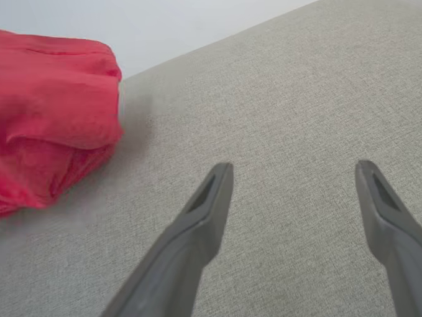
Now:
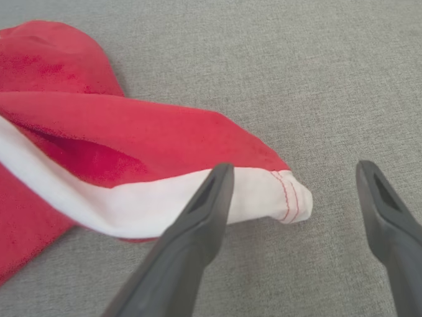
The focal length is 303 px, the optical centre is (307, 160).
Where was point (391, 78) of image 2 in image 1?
[346, 76]
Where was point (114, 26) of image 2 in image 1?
[145, 102]
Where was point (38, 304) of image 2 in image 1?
[114, 276]
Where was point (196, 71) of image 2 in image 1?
[205, 110]
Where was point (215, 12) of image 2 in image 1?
[213, 75]
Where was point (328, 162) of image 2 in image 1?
[308, 137]
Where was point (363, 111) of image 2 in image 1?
[328, 100]
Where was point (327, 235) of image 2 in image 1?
[315, 180]
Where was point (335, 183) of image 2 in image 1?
[315, 148]
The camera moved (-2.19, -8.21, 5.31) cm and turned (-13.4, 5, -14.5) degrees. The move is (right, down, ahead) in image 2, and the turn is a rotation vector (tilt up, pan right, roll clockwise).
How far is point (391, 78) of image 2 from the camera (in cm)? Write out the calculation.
Same point in image 1: (346, 76)
Lens distortion: small
Without the rotation = (346, 76) rotated by (13.4, -5, 14.5) degrees = (353, 6)
Shift in y = 6 - 78 = -72 px
Pixels from centre = 6 - 160 = -154 px
Depth = (focal length * move down - pixels from centre * move ahead) / shift = (303 * (-8.21) - (-154) * 5.31) / (-72) = (-2487.63 - (-817.74)) / (-72) = -1669.89 / (-72) = 23.2 cm
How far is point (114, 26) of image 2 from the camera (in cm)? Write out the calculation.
Same point in image 1: (145, 102)
Lens distortion: small
Without the rotation = (145, 102) rotated by (13.4, -5, 14.5) degrees = (124, -31)
Shift in y = -31 - 26 = -57 px
Pixels from centre = -31 - 160 = -191 px
Depth = (focal length * move down - pixels from centre * move ahead) / shift = (303 * (-8.21) - (-191) * 5.31) / (-57) = (-2487.63 - (-1014.21)) / (-57) = -1473.42 / (-57) = 25.8 cm
